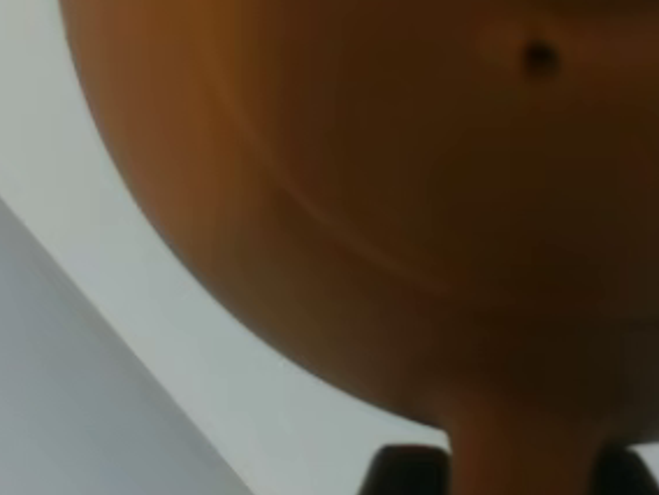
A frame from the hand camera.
Give me the range from the camera to the spot at pixel <73, 273>.
13 inches
how far away is the spot at pixel <256, 400> from the camera in this shot
13 inches
Depth to the spot at pixel <80, 247>, please.
13 inches
Is the gap between the camera and the spot at pixel <293, 428> smaller than 8 inches? Return a boolean.
false
What is the distance between the spot at pixel <80, 247> and the spot at pixel <256, 400>, measured point to point?
2 inches
I want to know how far the spot at pixel <293, 428> is from the spot at pixel <235, 472>.
1 inch
Along the viewing direction, how far away is the spot at pixel <235, 472>?
14 inches
